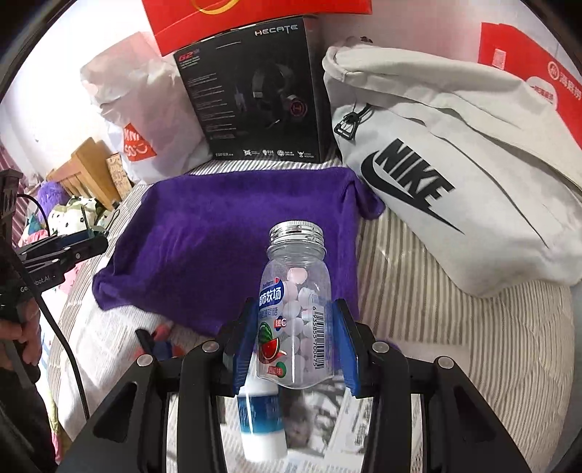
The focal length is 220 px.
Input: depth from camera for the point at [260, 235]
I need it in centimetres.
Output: approximately 27.0 centimetres
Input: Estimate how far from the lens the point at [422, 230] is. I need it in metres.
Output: approximately 0.211 metres
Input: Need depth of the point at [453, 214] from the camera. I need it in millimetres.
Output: approximately 161 millimetres
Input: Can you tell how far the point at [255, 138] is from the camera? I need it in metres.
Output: approximately 0.334 metres
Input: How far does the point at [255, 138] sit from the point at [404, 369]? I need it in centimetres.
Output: approximately 36.7 centimetres
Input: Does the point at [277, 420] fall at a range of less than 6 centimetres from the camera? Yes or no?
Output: no
